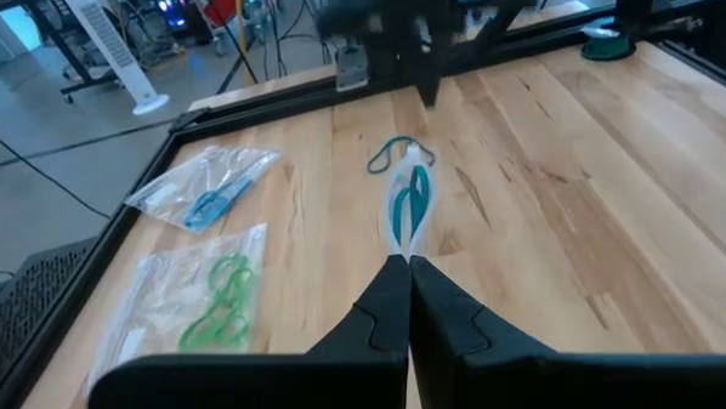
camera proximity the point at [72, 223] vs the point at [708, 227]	the point at [708, 227]
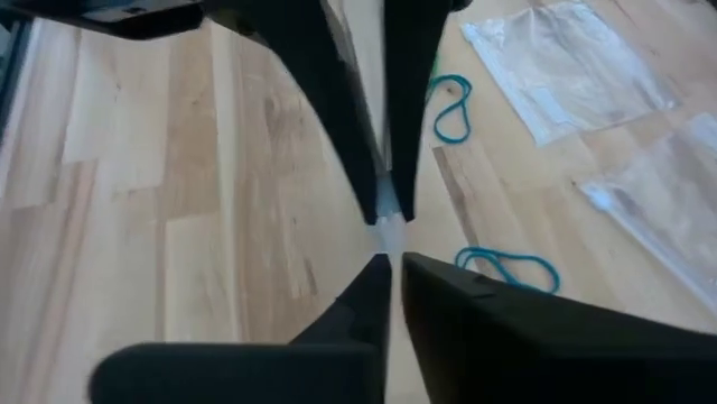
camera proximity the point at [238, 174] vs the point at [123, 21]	the point at [123, 21]
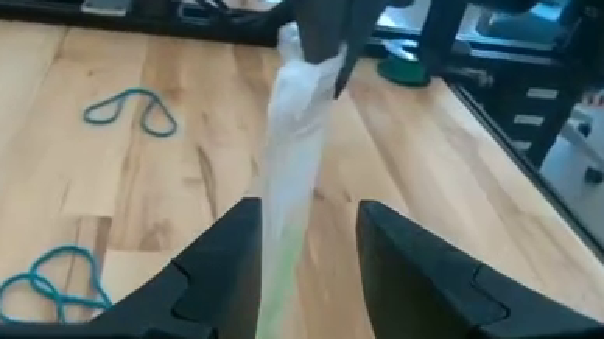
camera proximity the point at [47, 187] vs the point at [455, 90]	the point at [47, 187]
